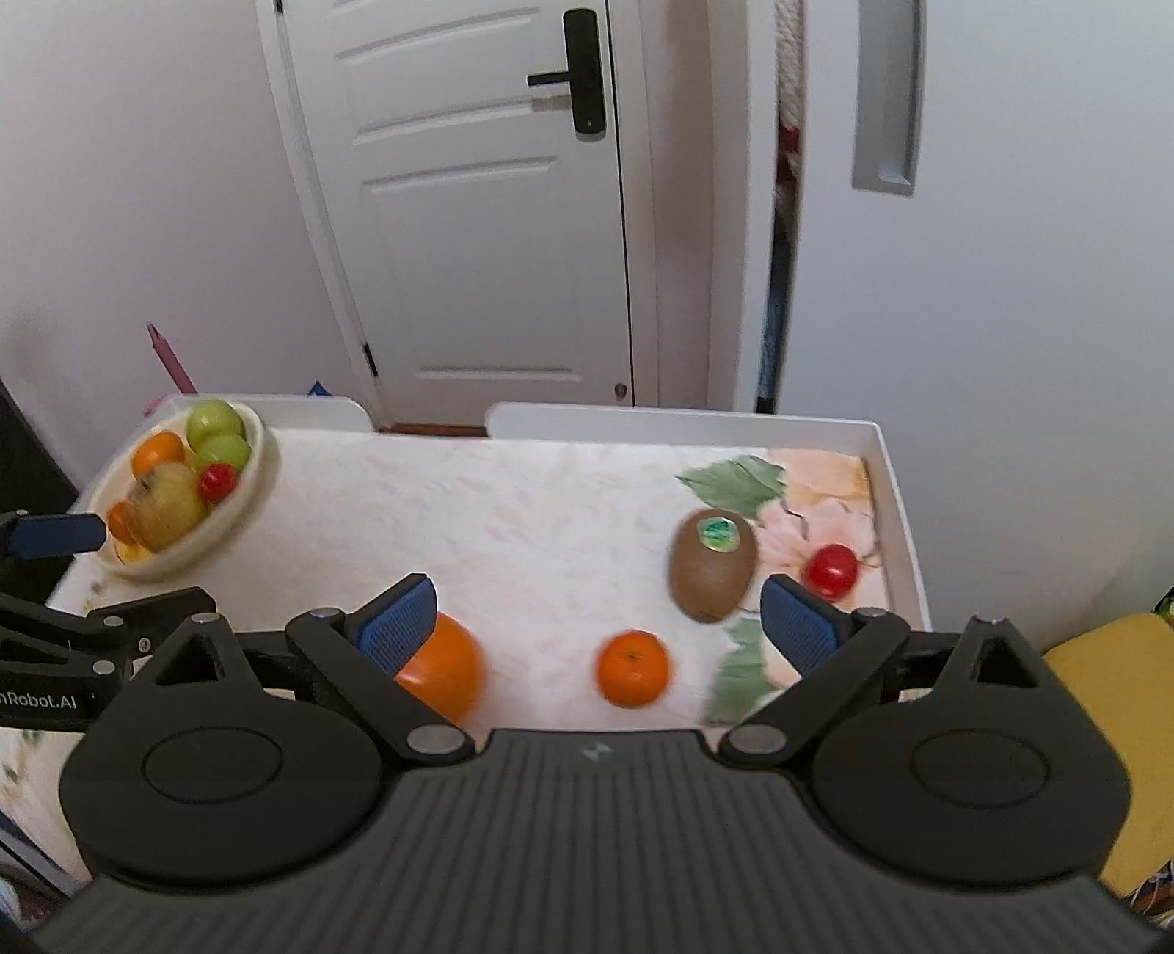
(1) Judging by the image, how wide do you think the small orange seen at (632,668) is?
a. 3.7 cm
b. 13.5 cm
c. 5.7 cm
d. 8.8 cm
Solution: a
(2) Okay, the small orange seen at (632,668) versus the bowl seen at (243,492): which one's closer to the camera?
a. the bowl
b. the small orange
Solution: b
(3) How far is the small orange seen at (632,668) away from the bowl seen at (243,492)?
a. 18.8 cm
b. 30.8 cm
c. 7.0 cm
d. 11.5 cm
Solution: b
